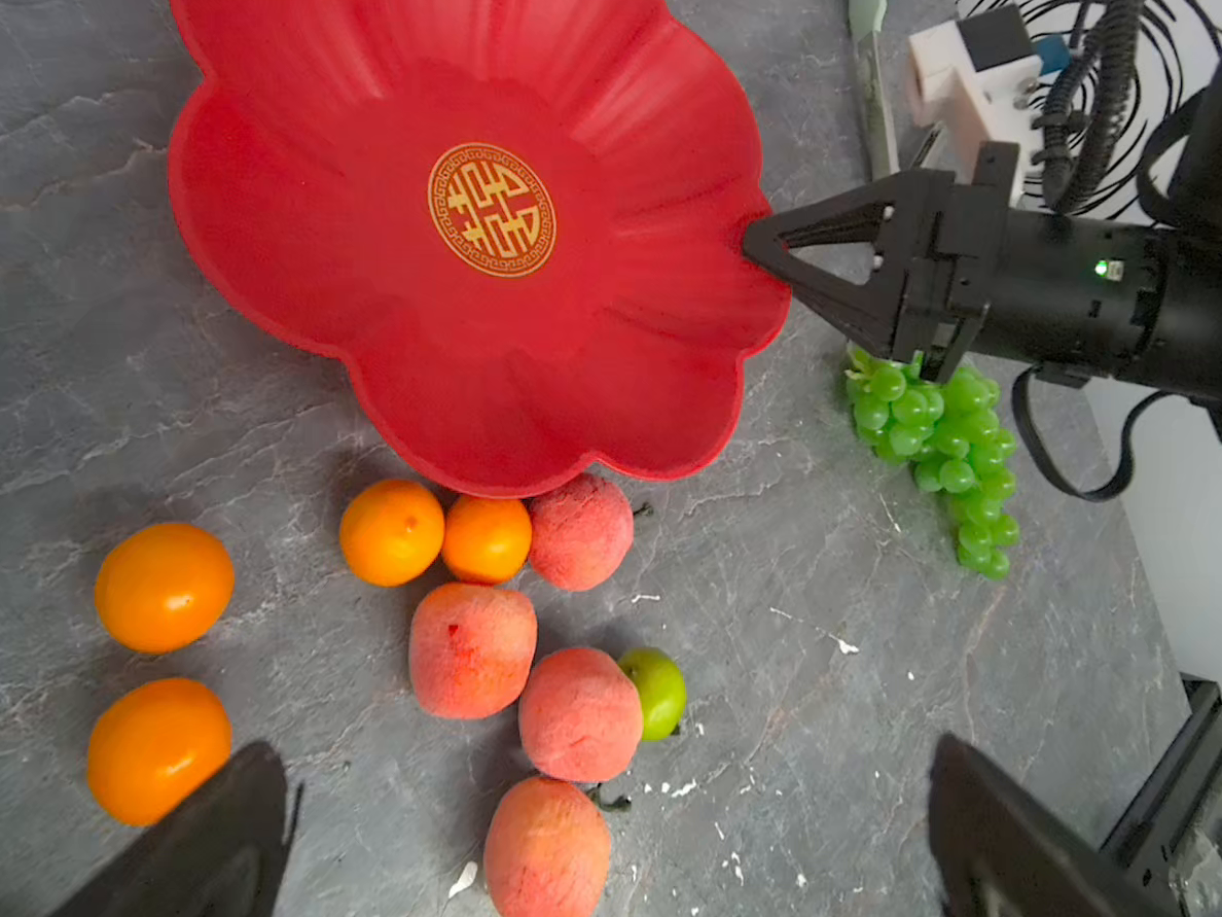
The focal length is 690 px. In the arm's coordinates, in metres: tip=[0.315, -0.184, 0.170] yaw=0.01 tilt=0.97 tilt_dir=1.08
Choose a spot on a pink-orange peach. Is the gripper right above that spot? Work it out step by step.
Pink-orange peach: pixel (469, 622)
Spot straight below the gripper: (319, 694)
Offset right in the picture ≈ 0.034 m
Offset up in the picture ≈ 0.020 m
Picture right, in the arm's axes = (cos(yaw), sin(yaw)) = (cos(0.01), sin(0.01)) = (1.000, 0.010)
Picture up, in the arm's axes = (-sin(yaw), cos(yaw)) = (-0.010, 1.000)
Move = offset right × picture right + offset up × picture up = 0.034 × (1.000, 0.010) + 0.020 × (-0.010, 1.000) = (0.034, 0.020) m
New position = tip + move = (0.315, -0.184) + (0.034, 0.020) = (0.349, -0.164) m
Length of the move = √(0.034² + 0.020²) = 0.039 m
Lined up (within 0.02 m)? 0.039 ≥ 0.02, so no
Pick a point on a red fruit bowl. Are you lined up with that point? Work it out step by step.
Red fruit bowl: pixel (469, 146)
Spot straight below the gripper: (319, 694)
Offset right in the picture ≈ 0.034 m
Offset up in the picture ≈ 0.205 m
Picture right, in the arm's axes = (cos(yaw), sin(yaw)) = (cos(0.01), sin(0.01)) = (1.000, 0.010)
Picture up, in the arm's axes = (-sin(yaw), cos(yaw)) = (-0.010, 1.000)
Move = offset right × picture right + offset up × picture up = 0.034 × (1.000, 0.010) + 0.205 × (-0.010, 1.000) = (0.032, 0.205) m
New position = tip + move = (0.315, -0.184) + (0.032, 0.205) = (0.347, 0.021) m
Length of the move = √(0.032² + 0.205²) = 0.207 m
Lined up (within 0.02 m)? 0.207 ≥ 0.02, so no
